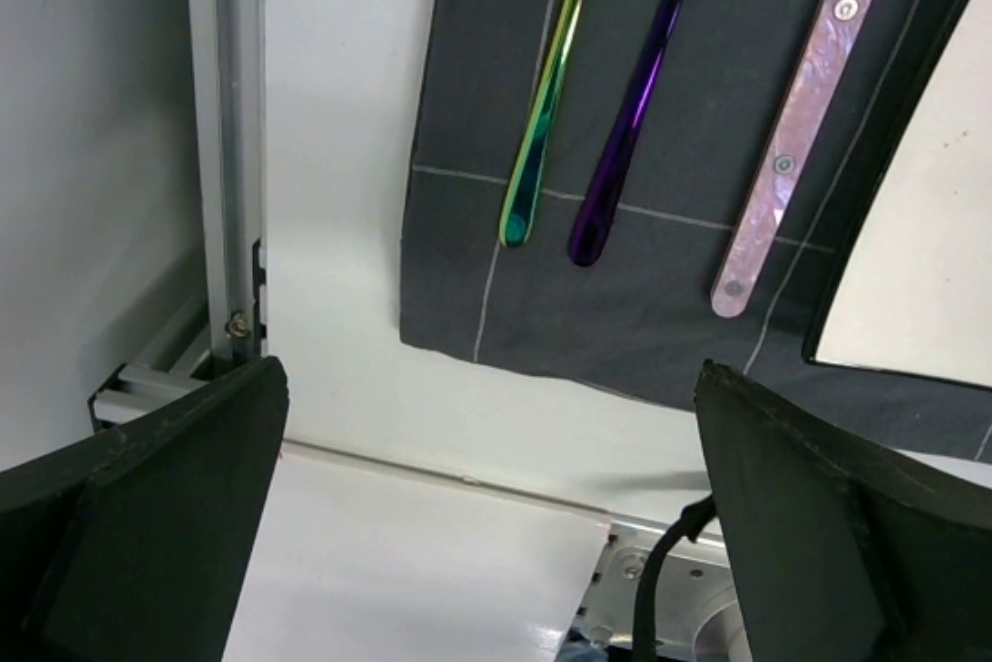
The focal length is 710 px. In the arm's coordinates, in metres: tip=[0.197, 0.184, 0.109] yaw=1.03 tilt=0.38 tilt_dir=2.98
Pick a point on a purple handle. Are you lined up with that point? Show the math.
Purple handle: at (596, 215)
Where the gripper would land: (543, 193)
Offset right in the picture ≈ 0.019 m
Offset up in the picture ≈ -0.008 m
Picture right, in the arm's axes = (cos(yaw), sin(yaw)) = (cos(1.03), sin(1.03)) = (0.515, 0.857)
Picture up, in the arm's axes = (-sin(yaw), cos(yaw)) = (-0.857, 0.515)
Move = offset right * picture right + offset up * picture up = 0.019 * (0.515, 0.857) + (-0.008) * (-0.857, 0.515) = (0.017, 0.012) m
New position = tip + move = (0.197, 0.184) + (0.017, 0.012) = (0.214, 0.196) m
Length of the move = sqrt(0.017^2 + 0.012^2) = 0.021 m
Lined up (within 0.02 m)? 0.021 >= 0.02, so no
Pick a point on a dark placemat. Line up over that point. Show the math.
Dark placemat: at (629, 326)
Where the gripper would land: (543, 193)
Offset right in the picture ≈ 0.032 m
Offset up in the picture ≈ -0.051 m
Picture right, in the arm's axes = (cos(yaw), sin(yaw)) = (cos(1.03), sin(1.03)) = (0.515, 0.857)
Picture up, in the arm's axes = (-sin(yaw), cos(yaw)) = (-0.857, 0.515)
Move = offset right * picture right + offset up * picture up = 0.032 * (0.515, 0.857) + (-0.051) * (-0.857, 0.515) = (0.060, 0.001) m
New position = tip + move = (0.197, 0.184) + (0.060, 0.001) = (0.257, 0.185) m
Length of the move = sqrt(0.060^2 + 0.001^2) = 0.060 m
Lined up to begin with (within 0.02 m)? 0.060 >= 0.02, so no
